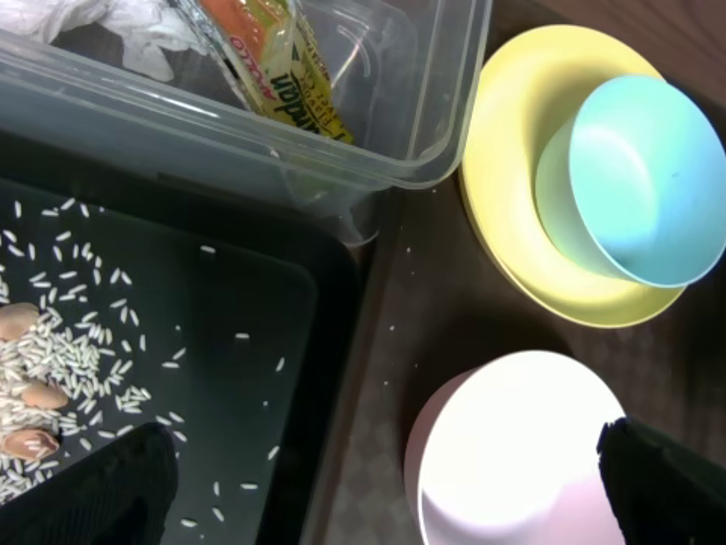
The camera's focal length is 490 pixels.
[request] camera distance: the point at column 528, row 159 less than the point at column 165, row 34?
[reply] no
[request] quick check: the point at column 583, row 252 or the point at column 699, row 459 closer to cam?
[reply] point at column 699, row 459
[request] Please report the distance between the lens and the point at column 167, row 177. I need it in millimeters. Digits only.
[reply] 199
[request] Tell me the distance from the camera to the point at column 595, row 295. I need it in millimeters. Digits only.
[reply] 293
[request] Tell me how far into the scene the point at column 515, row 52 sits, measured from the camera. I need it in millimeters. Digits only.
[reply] 287
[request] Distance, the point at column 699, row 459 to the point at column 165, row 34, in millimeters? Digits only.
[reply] 239
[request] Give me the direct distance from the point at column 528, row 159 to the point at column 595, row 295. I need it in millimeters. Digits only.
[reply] 92
